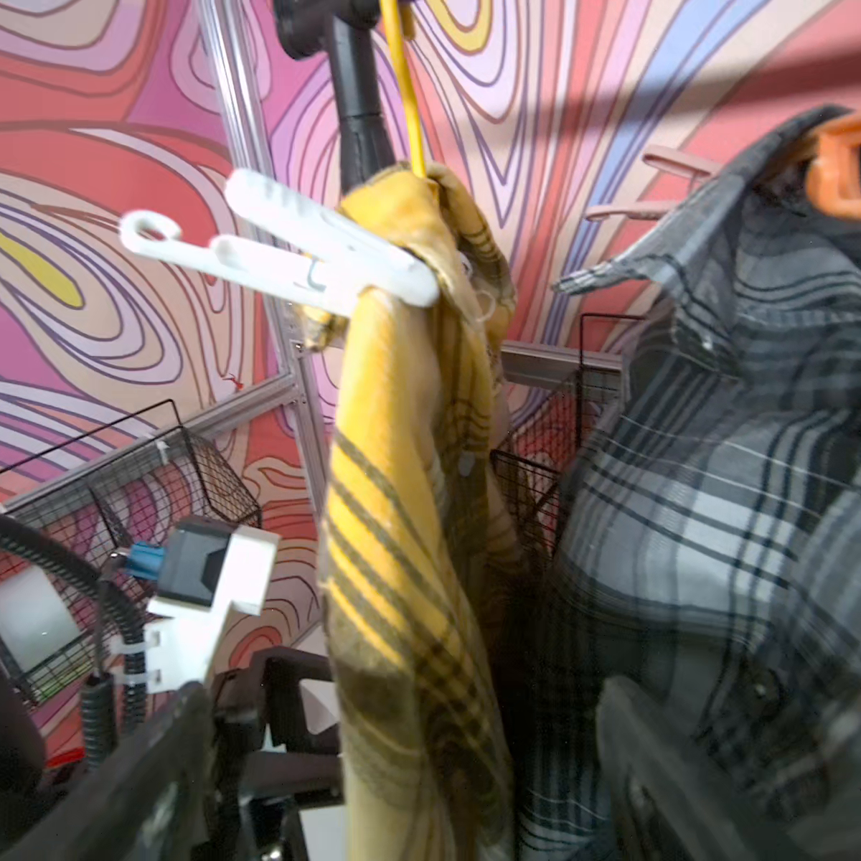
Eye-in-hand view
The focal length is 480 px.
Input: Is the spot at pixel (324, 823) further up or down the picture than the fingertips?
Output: The spot at pixel (324, 823) is further down in the picture.
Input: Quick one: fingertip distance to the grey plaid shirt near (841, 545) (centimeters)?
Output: It's 11.8 centimeters.
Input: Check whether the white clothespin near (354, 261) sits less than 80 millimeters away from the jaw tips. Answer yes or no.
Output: no
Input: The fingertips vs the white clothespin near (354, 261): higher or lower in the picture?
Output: The fingertips are lower in the picture.
